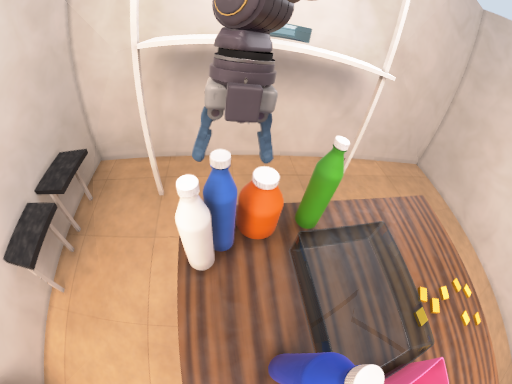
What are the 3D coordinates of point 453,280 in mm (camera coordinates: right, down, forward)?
(718, 322, 458)

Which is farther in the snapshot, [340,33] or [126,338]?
[340,33]

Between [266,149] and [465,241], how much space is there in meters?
2.959

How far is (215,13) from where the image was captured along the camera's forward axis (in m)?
0.138

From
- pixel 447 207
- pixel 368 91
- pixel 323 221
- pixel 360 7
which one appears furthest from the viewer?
pixel 447 207

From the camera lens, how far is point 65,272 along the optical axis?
36.68 inches

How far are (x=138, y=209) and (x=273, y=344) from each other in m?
1.427

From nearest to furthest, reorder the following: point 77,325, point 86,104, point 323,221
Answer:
point 323,221 < point 77,325 < point 86,104

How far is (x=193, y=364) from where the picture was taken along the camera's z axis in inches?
11.88

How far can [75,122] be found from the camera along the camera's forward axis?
3.964 feet

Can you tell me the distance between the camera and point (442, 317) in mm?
377

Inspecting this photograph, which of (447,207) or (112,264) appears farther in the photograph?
(447,207)

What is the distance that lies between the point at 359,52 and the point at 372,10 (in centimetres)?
42.8

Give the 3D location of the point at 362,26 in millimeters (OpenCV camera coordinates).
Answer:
(878, -1364, 1163)

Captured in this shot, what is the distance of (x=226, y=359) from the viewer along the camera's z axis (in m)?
0.321

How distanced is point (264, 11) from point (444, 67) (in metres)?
2.828

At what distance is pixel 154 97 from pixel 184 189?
1.560m

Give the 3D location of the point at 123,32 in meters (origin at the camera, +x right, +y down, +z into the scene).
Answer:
(-0.964, -1.160, 0.969)

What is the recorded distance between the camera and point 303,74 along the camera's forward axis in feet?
4.879

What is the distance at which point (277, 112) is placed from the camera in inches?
68.16

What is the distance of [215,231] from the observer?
16.82 inches

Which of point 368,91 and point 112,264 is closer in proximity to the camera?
point 112,264

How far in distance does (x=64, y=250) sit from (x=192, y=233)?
1542 millimetres
